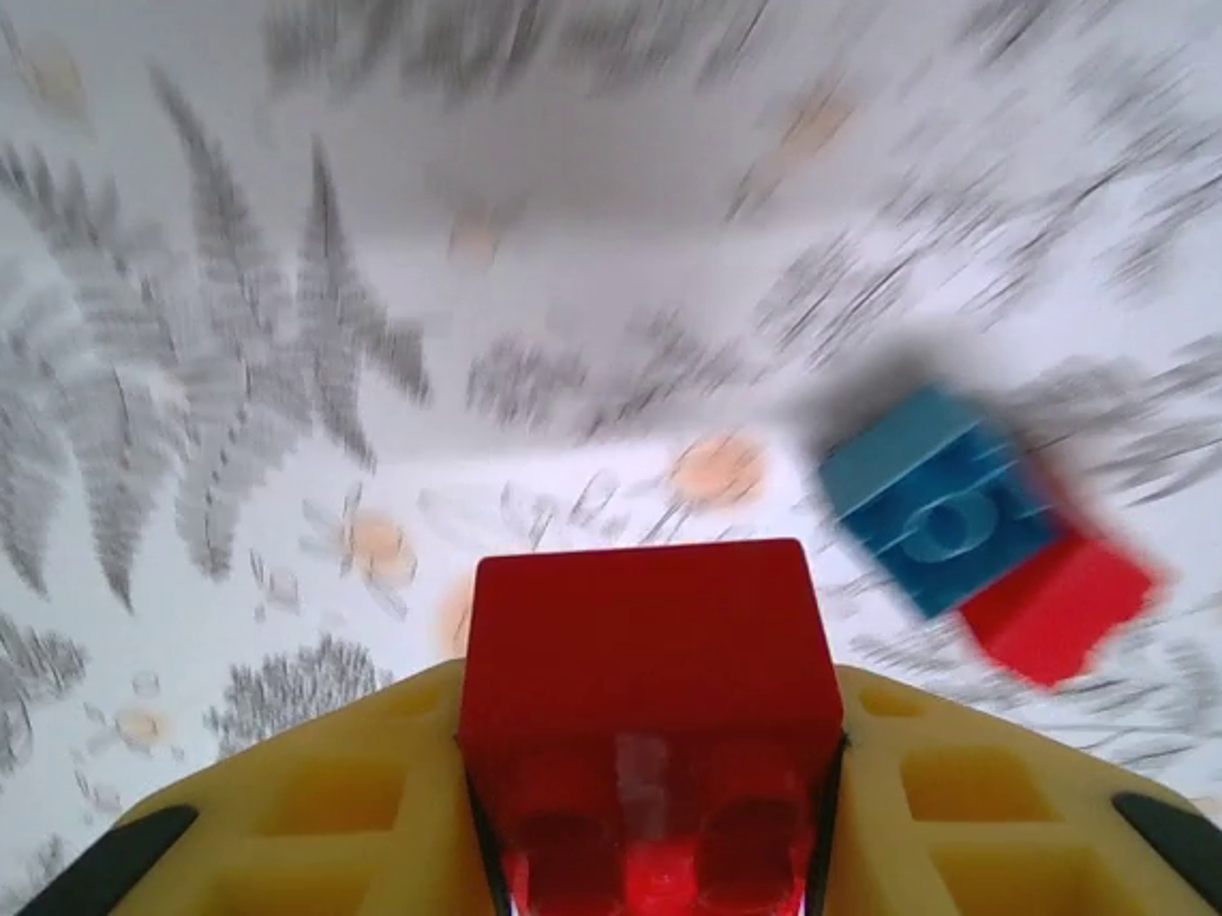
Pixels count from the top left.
Query: Suppose the picture is mirrored top-to-bottom. Is the held red brick at (651, 681) then to the right or left of the loose red brick at (1058, 606)? Format: JSON
Result: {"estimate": "left"}
Query: Turn the picture a quarter turn counterclockwise: would the held red brick at (651, 681) be below or above the loose blue brick at (934, 499)? Format: JSON
Result: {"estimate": "below"}
Query: If the rule is 'grab the loose red brick at (1058, 606) unless it is farther from the camera than the held red brick at (651, 681)', should the loose red brick at (1058, 606) be grabbed? Format: JSON
Result: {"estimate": "no"}
Query: If the arm drove the camera straight at either of the held red brick at (651, 681) or the loose red brick at (1058, 606) at the same speed, which would leave less time to stop before impact? Format: JSON
Result: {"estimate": "the held red brick"}
